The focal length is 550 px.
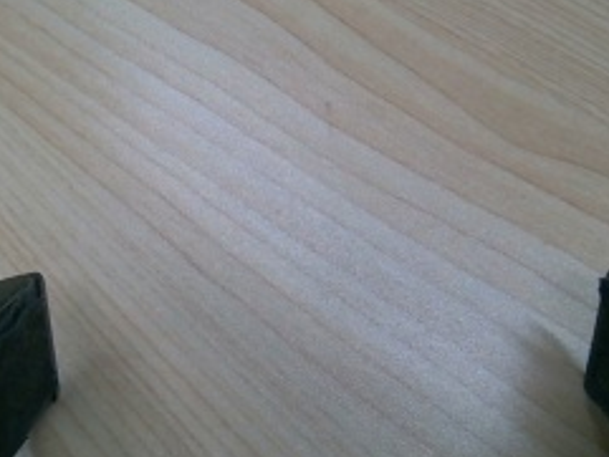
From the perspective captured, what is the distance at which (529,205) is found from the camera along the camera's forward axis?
0.116 metres

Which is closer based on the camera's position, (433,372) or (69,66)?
(433,372)

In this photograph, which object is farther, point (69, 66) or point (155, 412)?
point (69, 66)

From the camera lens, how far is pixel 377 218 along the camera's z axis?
4.41 inches

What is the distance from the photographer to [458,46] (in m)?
0.138

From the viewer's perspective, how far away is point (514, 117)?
12.8cm

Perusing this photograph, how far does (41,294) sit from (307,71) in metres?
0.081

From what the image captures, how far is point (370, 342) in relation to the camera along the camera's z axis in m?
0.099

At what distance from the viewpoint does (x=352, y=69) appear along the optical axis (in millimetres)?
132

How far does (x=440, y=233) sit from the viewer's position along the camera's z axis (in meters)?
0.111

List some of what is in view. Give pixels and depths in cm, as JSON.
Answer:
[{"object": "light wooden table", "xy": [304, 137], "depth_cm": 12.1}]

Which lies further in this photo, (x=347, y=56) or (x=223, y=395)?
(x=347, y=56)

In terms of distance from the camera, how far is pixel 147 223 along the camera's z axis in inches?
4.23

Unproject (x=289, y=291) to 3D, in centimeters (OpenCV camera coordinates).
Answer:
(-0.3, 1.2, 10.3)

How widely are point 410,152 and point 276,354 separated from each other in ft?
0.175

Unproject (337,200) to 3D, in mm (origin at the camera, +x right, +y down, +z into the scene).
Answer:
(7, -6, 113)

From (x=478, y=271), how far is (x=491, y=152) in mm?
29
